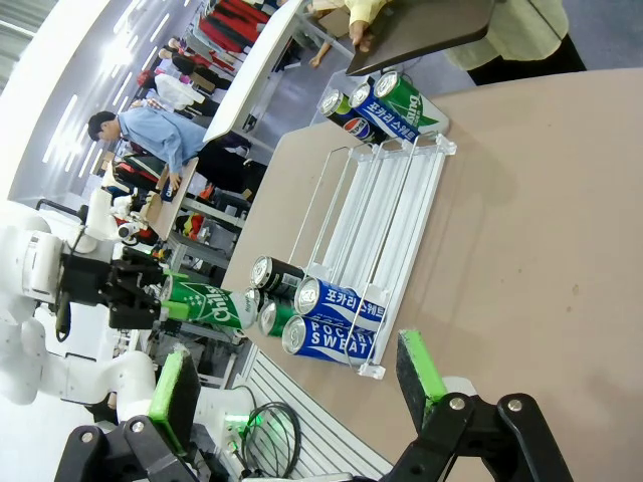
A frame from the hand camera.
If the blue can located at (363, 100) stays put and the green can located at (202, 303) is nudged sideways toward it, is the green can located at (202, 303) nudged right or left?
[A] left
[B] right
[B] right
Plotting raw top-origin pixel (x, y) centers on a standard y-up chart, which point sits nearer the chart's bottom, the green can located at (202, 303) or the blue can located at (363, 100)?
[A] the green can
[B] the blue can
[B] the blue can
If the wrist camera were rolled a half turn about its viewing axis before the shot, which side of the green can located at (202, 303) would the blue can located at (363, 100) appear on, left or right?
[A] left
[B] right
[A] left
